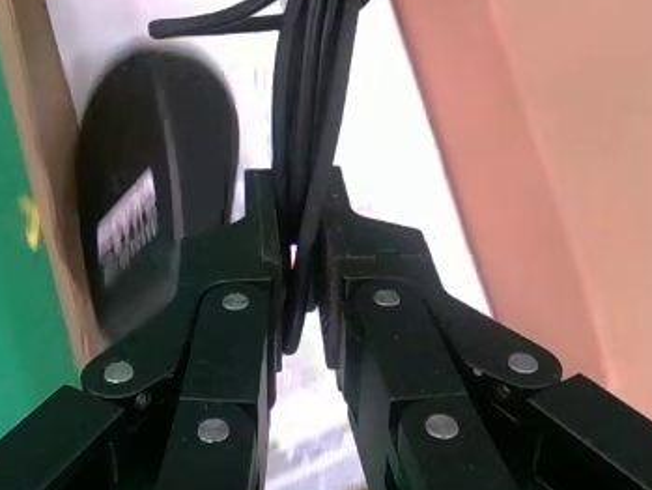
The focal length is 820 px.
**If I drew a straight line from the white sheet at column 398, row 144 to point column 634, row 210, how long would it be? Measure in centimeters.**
9.6 centimeters

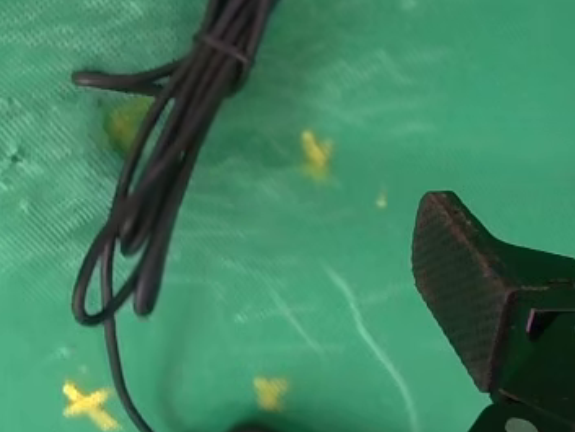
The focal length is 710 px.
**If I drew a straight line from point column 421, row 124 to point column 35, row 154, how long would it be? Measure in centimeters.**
10.8 centimeters

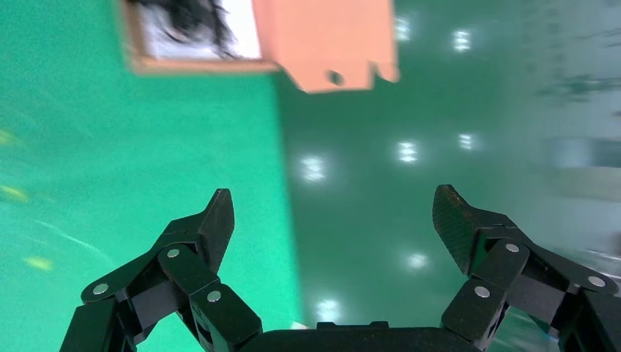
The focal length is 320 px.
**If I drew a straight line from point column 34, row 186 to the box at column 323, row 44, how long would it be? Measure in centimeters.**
40.4 centimeters

